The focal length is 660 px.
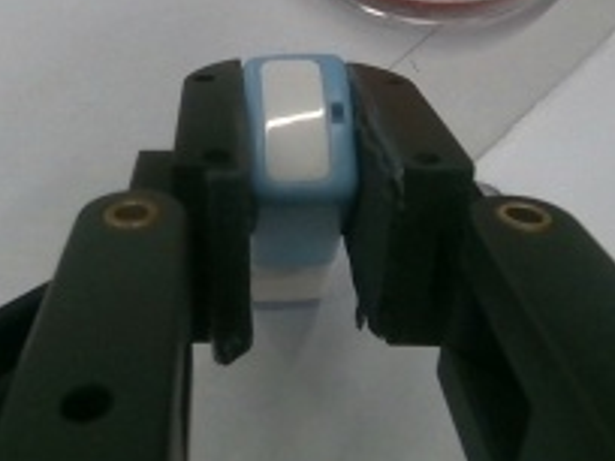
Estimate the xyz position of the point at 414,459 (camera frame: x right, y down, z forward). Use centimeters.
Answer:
(2.0, 4.3, 12.9)

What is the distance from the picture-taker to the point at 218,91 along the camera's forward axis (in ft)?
0.34

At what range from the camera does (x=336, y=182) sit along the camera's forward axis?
10.0cm

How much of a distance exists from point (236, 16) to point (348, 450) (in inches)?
4.10

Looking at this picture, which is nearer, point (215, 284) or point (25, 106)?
point (215, 284)

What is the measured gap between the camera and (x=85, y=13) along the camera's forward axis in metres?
0.16

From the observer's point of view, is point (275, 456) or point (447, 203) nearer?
point (447, 203)

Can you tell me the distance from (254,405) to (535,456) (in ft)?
0.24

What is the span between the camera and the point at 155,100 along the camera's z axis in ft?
0.50

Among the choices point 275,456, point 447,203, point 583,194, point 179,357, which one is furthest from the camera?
point 583,194

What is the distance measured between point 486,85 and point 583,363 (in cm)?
10.9

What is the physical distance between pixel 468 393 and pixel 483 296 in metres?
0.01

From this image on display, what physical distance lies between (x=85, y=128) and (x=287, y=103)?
0.07m

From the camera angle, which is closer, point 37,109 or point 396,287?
point 396,287

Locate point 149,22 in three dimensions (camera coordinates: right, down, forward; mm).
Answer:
(-40, -53, 159)

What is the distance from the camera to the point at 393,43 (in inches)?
6.30

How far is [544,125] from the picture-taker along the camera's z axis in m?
0.15

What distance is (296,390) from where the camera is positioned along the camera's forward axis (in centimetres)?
13.1

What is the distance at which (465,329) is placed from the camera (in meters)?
0.08

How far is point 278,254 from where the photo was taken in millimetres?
111

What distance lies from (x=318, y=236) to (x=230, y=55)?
6.9 cm

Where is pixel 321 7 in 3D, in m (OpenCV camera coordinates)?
(0.003, -0.057, 0.163)

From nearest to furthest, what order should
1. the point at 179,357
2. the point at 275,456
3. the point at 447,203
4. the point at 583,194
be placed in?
the point at 179,357 → the point at 447,203 → the point at 275,456 → the point at 583,194
